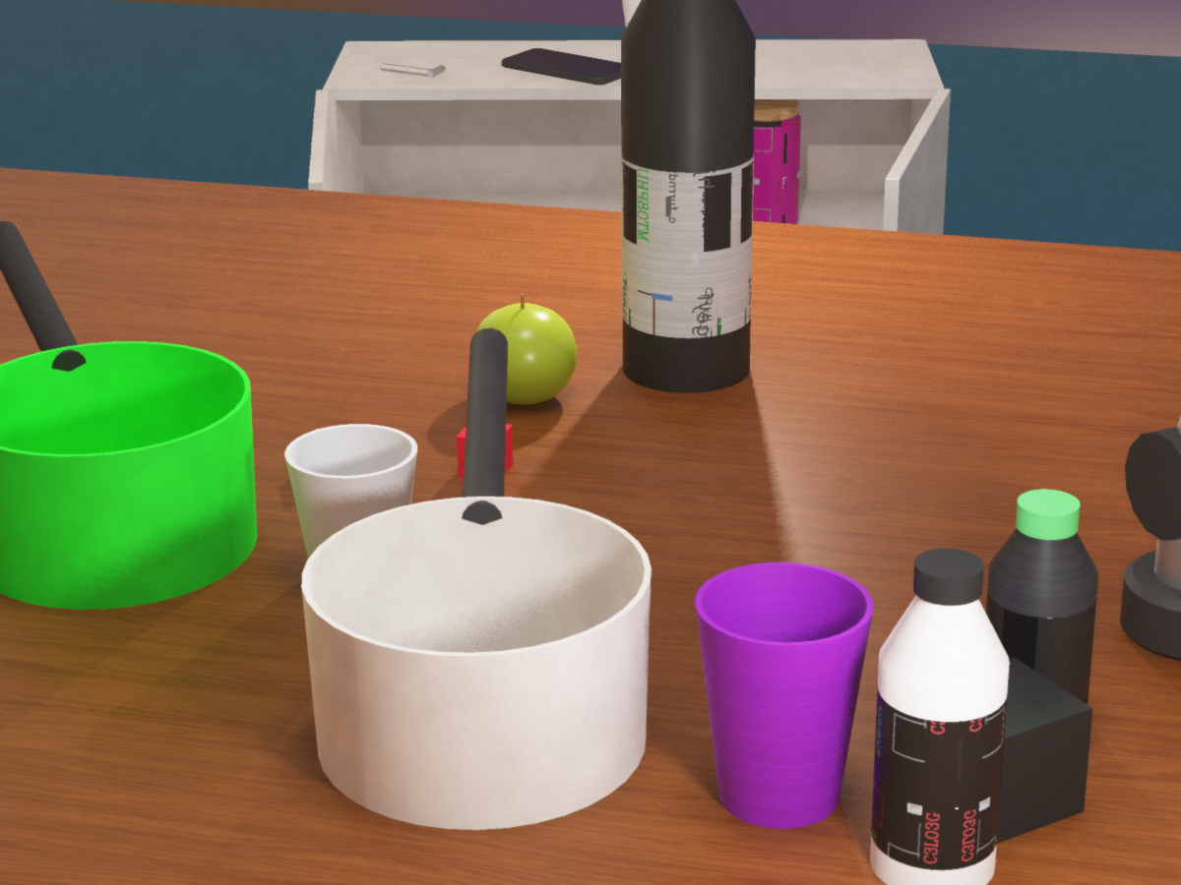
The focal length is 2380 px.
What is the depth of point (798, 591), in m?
1.144
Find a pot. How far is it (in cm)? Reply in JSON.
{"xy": [122, 499], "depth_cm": 130.6}
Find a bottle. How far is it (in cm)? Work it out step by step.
Location: (1046, 592)
Edges: (1035, 671), (1050, 490)
Size in the image = √((1050 - 1035)² + (671 - 490)²) = 182 px
Actual size ≈ 8.9 cm
Depth = focal length × actual size / size in the image = 2380 × 8.9 / 182 = 116.4 cm
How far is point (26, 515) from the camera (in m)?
1.313
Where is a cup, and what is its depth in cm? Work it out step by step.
Location: (781, 686)
Edges: (779, 563), (811, 823)
Size in the image = √((811 - 779)² + (823 - 563)²) = 262 px
Actual size ≈ 12.4 cm
Depth = focal length × actual size / size in the image = 2380 × 12.4 / 262 = 112.6 cm
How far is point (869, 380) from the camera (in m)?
1.625
